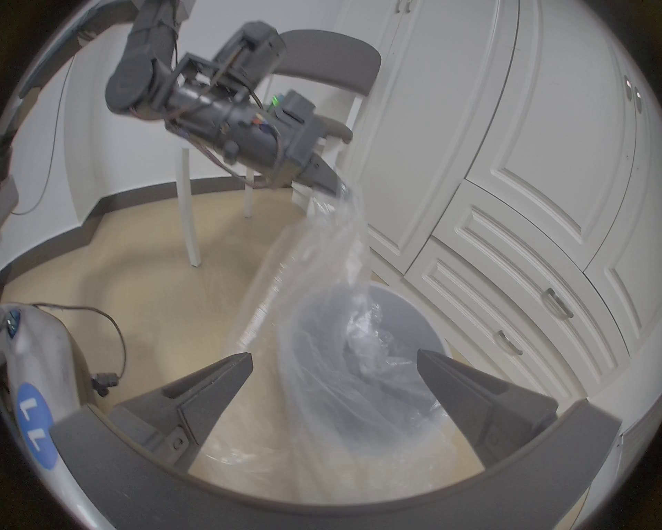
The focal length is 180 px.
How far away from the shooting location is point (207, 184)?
83.1 centimetres

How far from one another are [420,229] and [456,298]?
0.786 feet

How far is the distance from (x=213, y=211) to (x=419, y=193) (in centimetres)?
86.1

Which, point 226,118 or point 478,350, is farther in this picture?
point 478,350

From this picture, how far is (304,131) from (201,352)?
0.439m

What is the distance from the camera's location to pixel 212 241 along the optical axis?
0.583 metres

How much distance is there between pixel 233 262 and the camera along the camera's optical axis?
54.1 centimetres

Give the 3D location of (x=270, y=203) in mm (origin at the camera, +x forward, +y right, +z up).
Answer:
(941, -337, 345)

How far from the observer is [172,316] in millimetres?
344

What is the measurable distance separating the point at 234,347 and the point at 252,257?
32.0 centimetres

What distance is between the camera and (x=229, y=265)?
527 millimetres

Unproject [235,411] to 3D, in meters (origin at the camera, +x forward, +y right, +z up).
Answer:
(0.253, -0.180, -0.275)

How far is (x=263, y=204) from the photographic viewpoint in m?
0.908

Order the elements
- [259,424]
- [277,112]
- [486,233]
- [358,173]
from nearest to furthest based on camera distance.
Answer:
[277,112], [259,424], [486,233], [358,173]

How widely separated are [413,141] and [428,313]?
1.823ft

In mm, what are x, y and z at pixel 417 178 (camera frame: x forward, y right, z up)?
(474, 260, 261)

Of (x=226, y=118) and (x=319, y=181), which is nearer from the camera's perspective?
(x=226, y=118)

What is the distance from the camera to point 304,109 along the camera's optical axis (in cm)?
14.6

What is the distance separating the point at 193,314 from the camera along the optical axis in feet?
1.218

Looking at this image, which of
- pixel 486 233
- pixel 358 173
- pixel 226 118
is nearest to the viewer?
pixel 226 118

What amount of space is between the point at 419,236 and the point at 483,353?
1.420ft

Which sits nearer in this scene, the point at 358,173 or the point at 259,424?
the point at 259,424

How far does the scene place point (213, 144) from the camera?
120 mm
